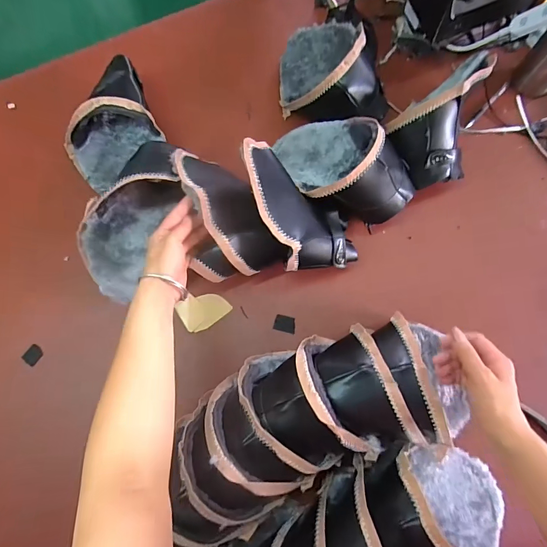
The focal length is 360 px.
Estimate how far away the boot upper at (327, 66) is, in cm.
69.3
